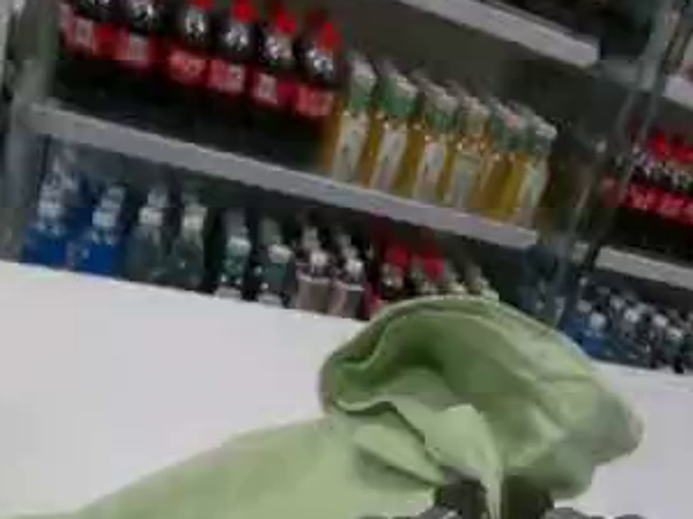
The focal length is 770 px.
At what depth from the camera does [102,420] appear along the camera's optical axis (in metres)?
0.420

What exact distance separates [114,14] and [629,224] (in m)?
1.018

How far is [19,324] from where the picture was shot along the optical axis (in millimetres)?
490

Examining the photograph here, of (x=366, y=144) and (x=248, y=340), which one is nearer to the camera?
(x=248, y=340)

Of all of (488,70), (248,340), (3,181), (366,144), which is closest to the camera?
(248,340)

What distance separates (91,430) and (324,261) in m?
1.000

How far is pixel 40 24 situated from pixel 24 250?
1.164 ft

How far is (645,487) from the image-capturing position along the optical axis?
0.508 m

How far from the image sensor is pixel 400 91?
1.335m

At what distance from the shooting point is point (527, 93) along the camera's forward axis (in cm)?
164.4

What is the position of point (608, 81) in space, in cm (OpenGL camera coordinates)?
(47.7, 32.3, -135.4)

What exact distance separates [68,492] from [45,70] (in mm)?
1012

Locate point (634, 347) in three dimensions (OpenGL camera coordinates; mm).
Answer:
(647, -196, -1640)

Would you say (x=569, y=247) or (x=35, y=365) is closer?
(x=35, y=365)

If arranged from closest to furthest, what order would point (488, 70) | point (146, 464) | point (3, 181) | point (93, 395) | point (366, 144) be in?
point (146, 464) → point (93, 395) → point (3, 181) → point (366, 144) → point (488, 70)

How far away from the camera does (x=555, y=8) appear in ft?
4.556

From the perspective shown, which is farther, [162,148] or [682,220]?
[682,220]

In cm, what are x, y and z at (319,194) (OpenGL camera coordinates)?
(-4.0, 10.9, -133.8)

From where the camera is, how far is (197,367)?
50.0cm

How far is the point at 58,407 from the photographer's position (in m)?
0.423

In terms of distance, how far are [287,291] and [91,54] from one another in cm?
50.7

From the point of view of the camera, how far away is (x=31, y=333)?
19.13 inches

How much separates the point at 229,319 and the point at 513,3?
1.019 m
